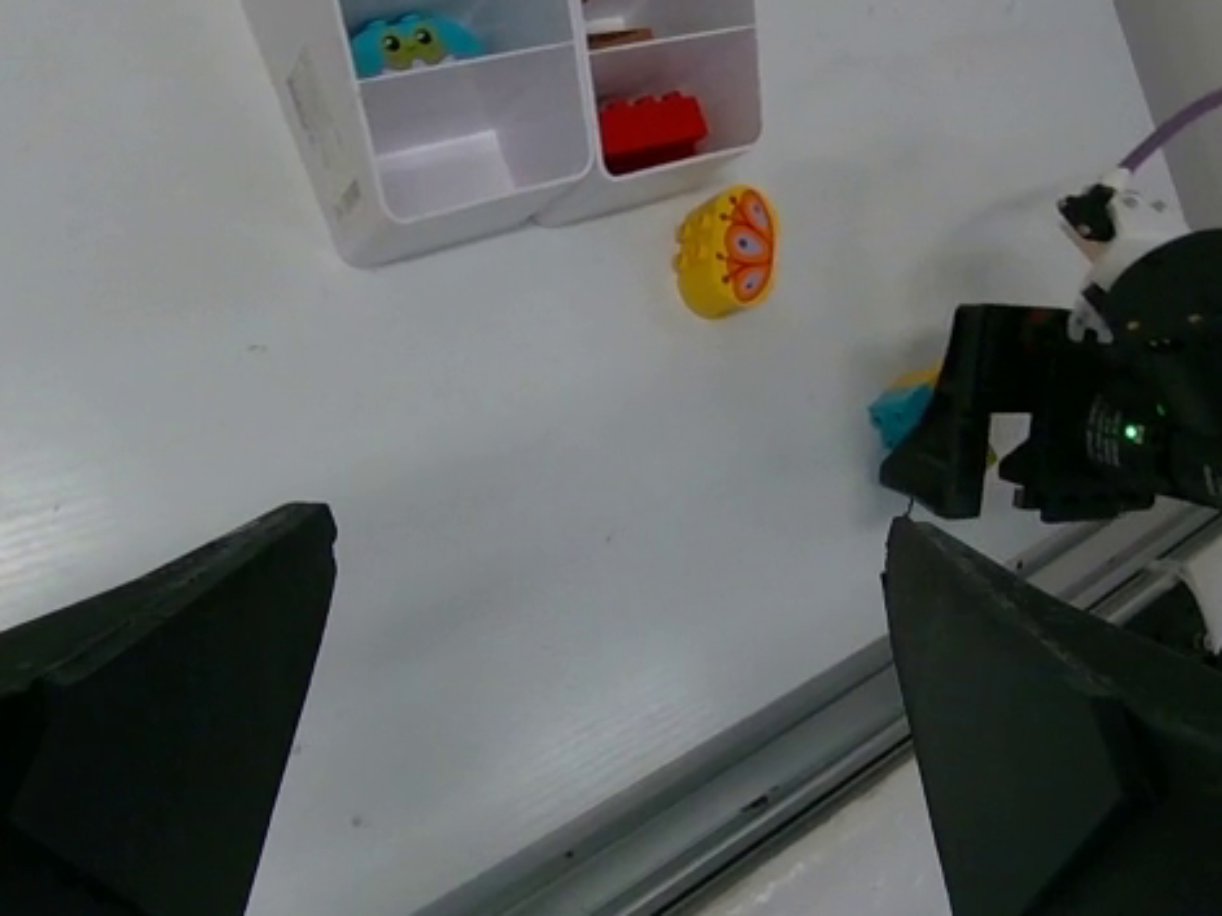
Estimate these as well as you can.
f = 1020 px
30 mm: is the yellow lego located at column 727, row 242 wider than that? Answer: Yes
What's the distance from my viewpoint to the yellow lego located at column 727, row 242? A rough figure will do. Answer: Approx. 50 cm
